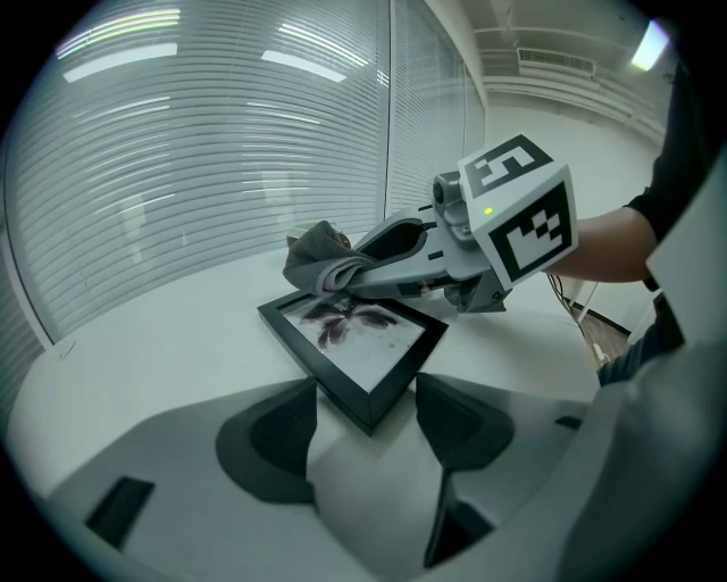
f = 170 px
Checking pixel (332, 377) against the cloth near (316, 258), the one with less depth is pixel (332, 377).
Depth comparison of pixel (500, 167) and pixel (274, 206): the farther is pixel (274, 206).
The camera is separated from pixel (253, 350) by 127 millimetres.
Between pixel (501, 166) and pixel (511, 356), the lens is nearest to pixel (501, 166).
